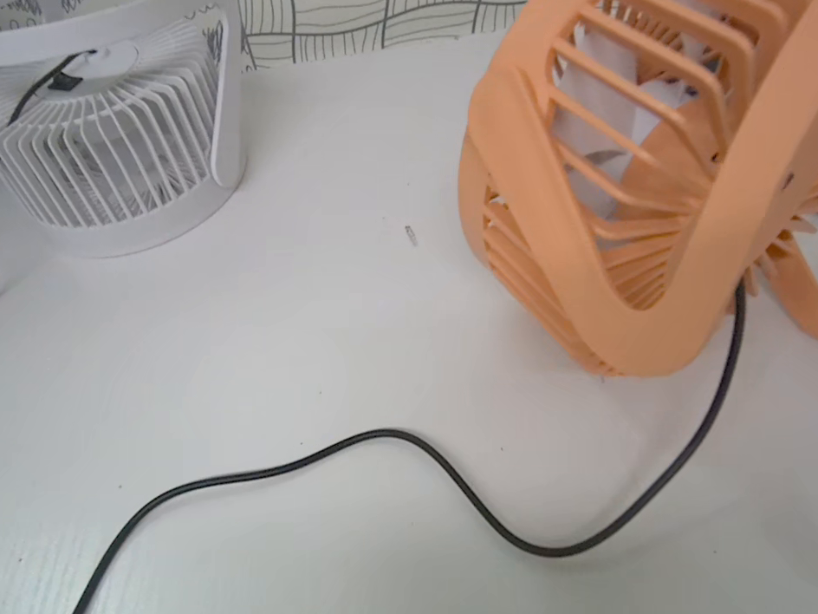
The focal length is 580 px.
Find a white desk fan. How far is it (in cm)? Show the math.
Location: (119, 153)
Opposite edges: (75, 16), (81, 255)
Apparent span = sqrt((81 - 75)^2 + (255 - 16)^2) = 239 px
Actual span: about 11.5 cm
Distance from the camera = focal length * actual span / apparent span = 580 * 11.5 / 239 = 27.9 cm
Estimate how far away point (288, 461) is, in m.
0.23
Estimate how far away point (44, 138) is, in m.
0.28
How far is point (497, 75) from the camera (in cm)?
16.8
